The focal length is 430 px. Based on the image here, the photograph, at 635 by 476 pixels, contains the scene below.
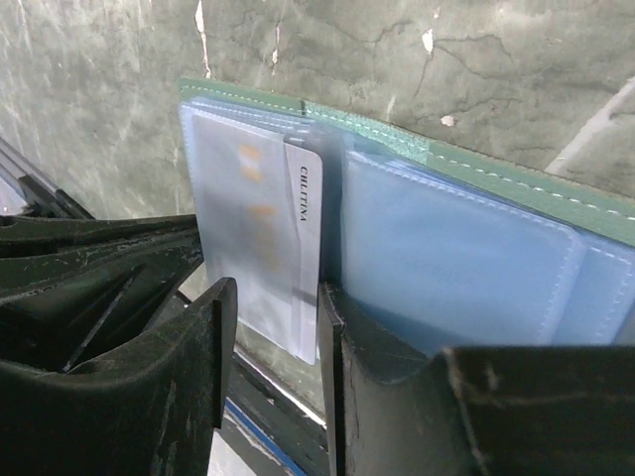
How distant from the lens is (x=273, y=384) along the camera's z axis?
22.2cm

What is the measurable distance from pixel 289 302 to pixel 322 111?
0.068 meters

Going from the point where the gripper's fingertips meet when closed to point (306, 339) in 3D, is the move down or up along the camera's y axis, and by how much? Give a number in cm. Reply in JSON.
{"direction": "down", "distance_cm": 1.9}

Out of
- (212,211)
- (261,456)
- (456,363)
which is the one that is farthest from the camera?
(261,456)

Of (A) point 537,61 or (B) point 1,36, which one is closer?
(A) point 537,61

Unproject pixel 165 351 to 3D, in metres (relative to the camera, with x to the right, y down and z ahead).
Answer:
(-0.030, 0.022, 0.083)

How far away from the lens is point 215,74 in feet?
0.486

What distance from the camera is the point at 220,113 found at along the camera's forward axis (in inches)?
5.29

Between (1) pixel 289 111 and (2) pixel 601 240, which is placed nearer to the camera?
(2) pixel 601 240

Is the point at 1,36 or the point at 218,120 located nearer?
the point at 218,120

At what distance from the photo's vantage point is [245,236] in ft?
0.499

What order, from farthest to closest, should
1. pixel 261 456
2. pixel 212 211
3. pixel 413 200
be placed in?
pixel 261 456 → pixel 212 211 → pixel 413 200

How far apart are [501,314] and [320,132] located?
0.214 ft

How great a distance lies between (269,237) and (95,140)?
0.561 feet

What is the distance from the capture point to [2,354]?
0.447 ft

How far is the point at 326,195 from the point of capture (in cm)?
12.1

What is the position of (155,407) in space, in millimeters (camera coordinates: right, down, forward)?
(-24, 25, 62)

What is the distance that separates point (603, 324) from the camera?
9.0 cm

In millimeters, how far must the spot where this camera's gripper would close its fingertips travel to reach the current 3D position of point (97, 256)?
67

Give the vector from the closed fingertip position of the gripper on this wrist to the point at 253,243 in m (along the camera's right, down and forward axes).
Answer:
(-0.008, -0.016, 0.002)

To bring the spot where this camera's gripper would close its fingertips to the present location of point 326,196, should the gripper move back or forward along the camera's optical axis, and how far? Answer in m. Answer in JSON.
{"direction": "back", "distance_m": 0.028}

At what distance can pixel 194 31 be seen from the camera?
146 millimetres

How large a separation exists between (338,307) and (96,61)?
18.4cm

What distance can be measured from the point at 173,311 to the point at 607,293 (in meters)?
0.251

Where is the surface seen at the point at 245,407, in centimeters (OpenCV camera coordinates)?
(-4.5, 10.5, 26.4)

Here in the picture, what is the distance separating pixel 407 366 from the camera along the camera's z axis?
0.251 feet

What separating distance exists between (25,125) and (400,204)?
0.376 metres
